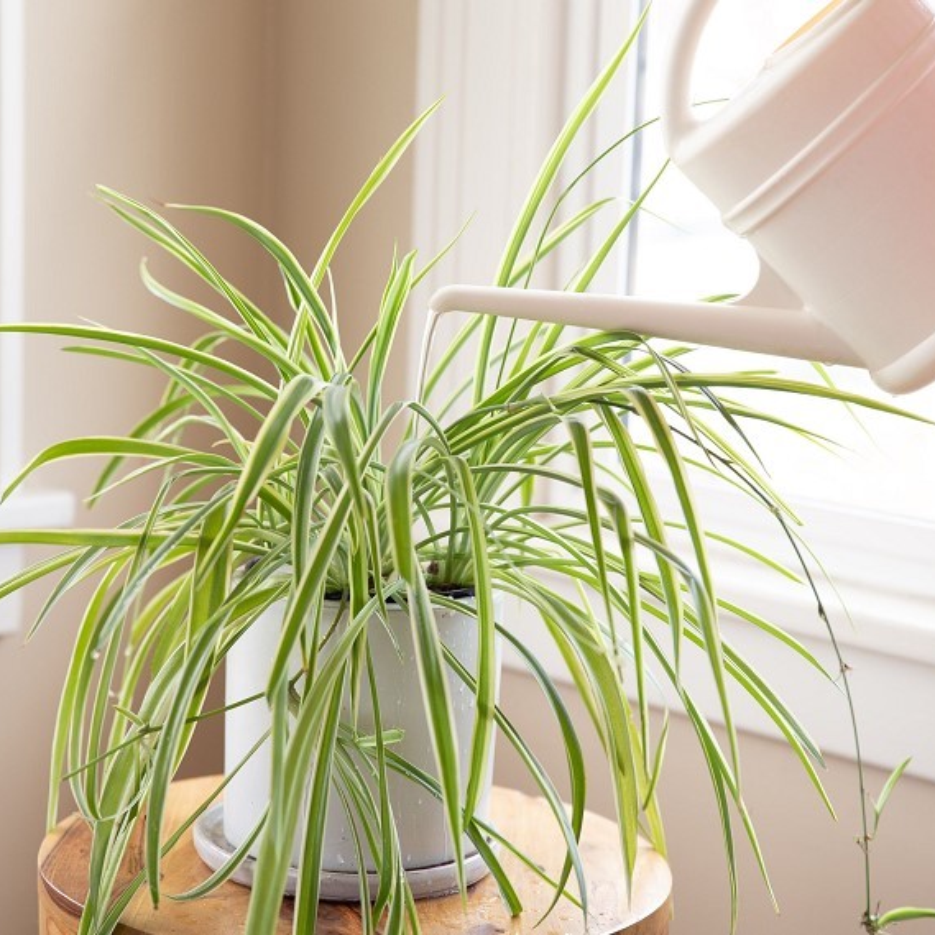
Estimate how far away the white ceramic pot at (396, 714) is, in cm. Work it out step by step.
Edge pixels: (402, 609), (402, 868)
Actual size ≈ 15.5 cm
Size in the image = 868 − 609 = 259 px
Focal length ≈ 1490 px
Depth = focal length × actual size ÷ size in the image = 1490 × 15.5 ÷ 259 = 89.2 cm
